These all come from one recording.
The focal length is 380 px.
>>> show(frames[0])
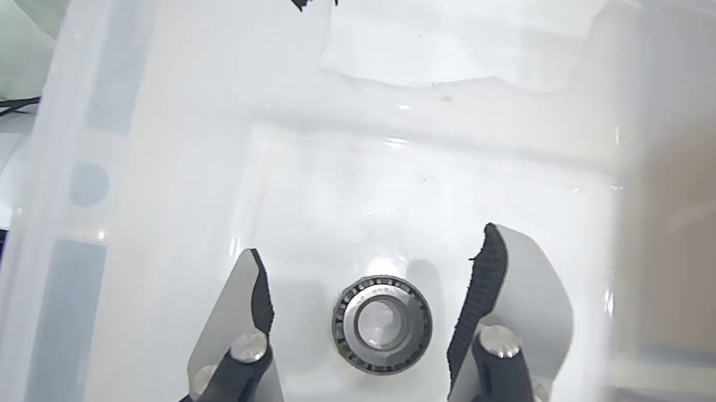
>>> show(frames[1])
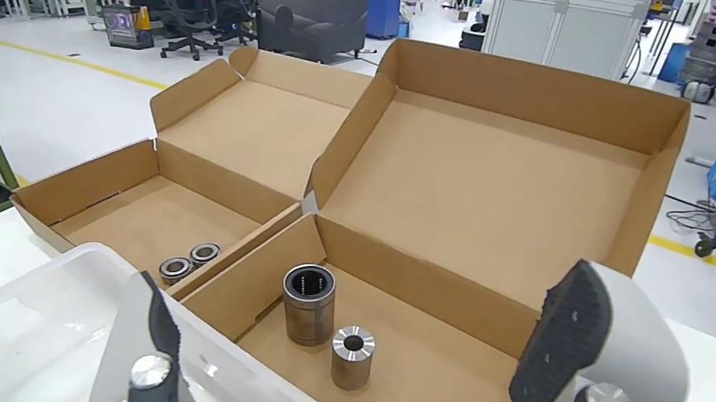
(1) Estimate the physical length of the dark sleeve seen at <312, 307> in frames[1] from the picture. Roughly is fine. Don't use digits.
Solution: three inches
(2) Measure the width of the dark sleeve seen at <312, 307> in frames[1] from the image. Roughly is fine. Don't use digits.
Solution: two inches
